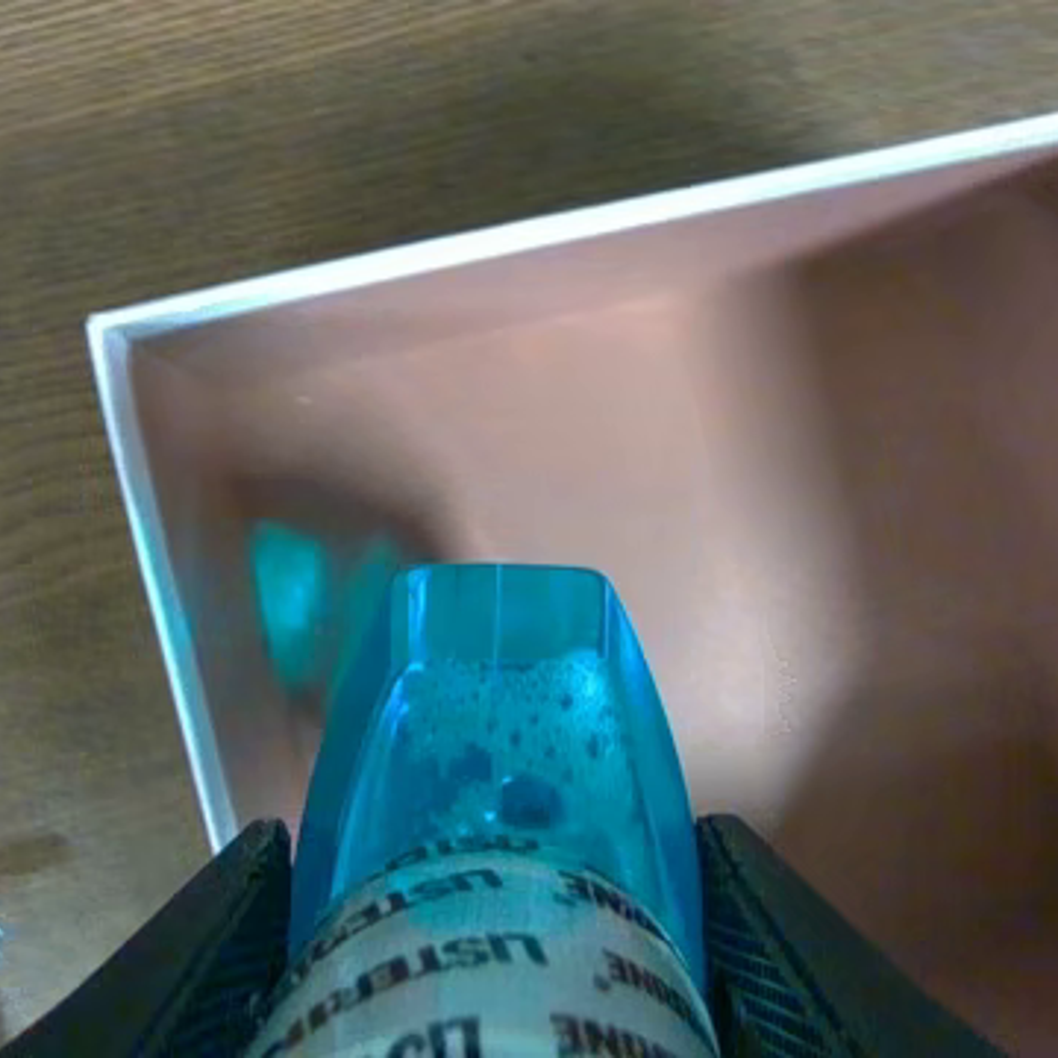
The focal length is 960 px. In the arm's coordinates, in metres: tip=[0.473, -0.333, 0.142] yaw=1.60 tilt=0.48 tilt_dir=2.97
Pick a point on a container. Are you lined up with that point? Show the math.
Container: at (877, 395)
Spot straight below the gripper: (495, 868)
Error right in the image: about 0.114 m
Error up in the image: about 0.072 m
Image right, in the arm's axes = (cos(yaw), sin(yaw)) = (cos(1.60), sin(1.60)) = (-0.029, 1.000)
Image up, in the arm's axes = (-sin(yaw), cos(yaw)) = (-1.000, -0.029)
Move = error right * image right + error up * image up = 0.114 * (-0.029, 1.000) + 0.072 * (-1.000, -0.029) = (-0.075, 0.112) m
New position = tip + move = (0.473, -0.333) + (-0.075, 0.112) = (0.398, -0.221) m
Distance to move = sqrt((-0.075)^2 + 0.112^2) = 0.135 m
Lined up (within 0.02 m)? 0.135 >= 0.02, so no
